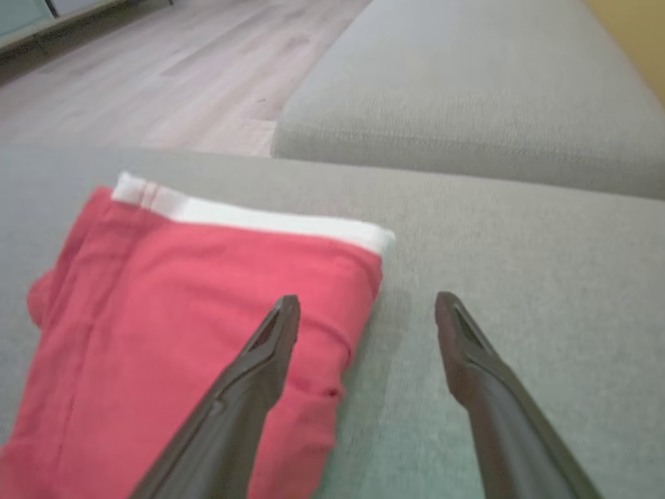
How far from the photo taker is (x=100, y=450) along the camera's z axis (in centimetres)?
12.1

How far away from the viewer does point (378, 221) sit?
25.6cm

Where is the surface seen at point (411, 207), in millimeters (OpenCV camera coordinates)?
(63, -33, 270)

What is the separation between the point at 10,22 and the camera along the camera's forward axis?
166.1cm

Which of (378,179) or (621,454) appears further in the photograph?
(378,179)

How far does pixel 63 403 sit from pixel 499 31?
28.75 inches

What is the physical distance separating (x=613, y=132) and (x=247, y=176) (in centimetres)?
42.3

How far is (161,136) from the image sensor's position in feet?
3.941

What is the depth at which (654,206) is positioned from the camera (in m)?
0.266

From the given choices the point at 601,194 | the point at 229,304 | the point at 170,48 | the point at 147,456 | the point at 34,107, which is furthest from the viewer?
the point at 170,48

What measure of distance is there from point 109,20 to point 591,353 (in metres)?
3.166

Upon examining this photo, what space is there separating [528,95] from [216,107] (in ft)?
3.830

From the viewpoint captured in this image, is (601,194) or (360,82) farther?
(360,82)

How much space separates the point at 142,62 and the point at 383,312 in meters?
2.037

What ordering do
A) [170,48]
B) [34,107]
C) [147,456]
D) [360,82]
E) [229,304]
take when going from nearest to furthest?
1. [147,456]
2. [229,304]
3. [360,82]
4. [34,107]
5. [170,48]

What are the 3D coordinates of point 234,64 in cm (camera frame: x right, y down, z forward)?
(-43.5, -82.4, 162.3)

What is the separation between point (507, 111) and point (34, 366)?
0.490m

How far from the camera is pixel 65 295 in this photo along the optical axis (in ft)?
0.499

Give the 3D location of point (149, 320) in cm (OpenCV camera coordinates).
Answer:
(-7.5, 3.0, 14.5)

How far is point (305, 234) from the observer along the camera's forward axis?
172 mm

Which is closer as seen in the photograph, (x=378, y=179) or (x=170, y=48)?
(x=378, y=179)

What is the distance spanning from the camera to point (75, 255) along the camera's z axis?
163mm

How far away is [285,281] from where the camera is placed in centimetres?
15.5
